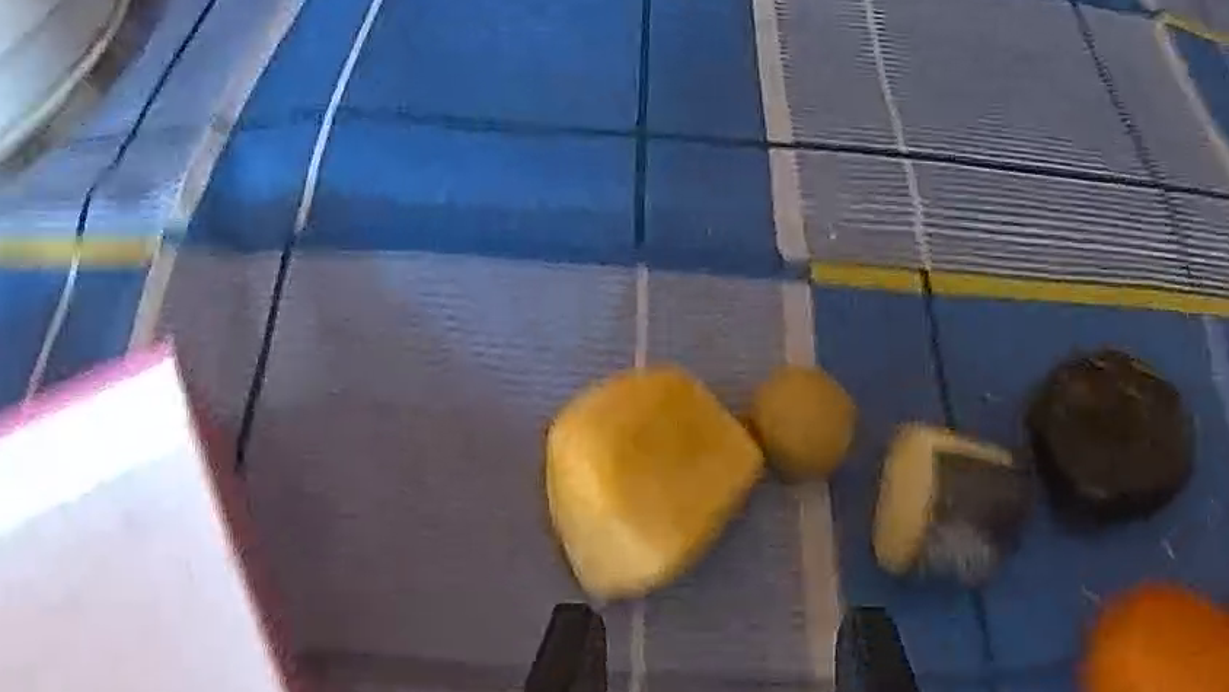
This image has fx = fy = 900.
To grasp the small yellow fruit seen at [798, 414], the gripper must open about 1.0 inches.
